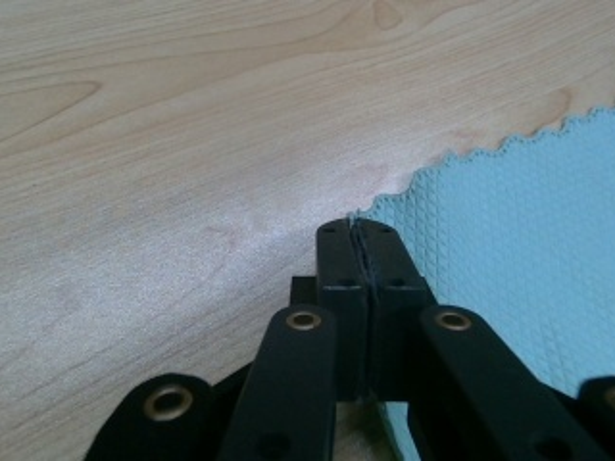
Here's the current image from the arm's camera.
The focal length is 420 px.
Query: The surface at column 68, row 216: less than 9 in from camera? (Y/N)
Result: Y.
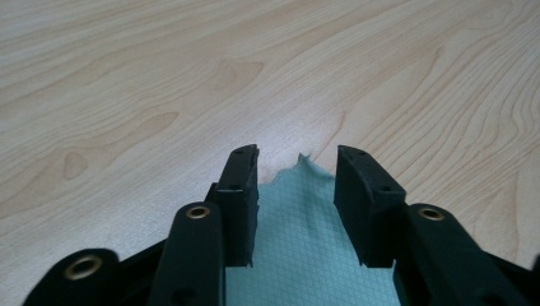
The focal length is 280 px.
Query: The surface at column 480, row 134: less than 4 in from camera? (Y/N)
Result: N.
